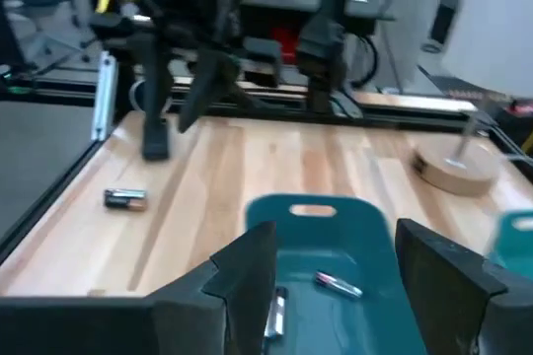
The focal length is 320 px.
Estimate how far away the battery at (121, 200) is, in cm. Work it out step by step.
Actual span ≈ 5.0 cm
Edge pixels: (104, 200), (146, 200)
Span in the image = 146 − 104 = 42 px
Depth = focal length × actual span / span in the image = 320 × 5.0 / 42 = 38.1 cm
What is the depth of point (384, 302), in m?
0.30
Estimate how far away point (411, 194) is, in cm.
49.7
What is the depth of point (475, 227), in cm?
45.3
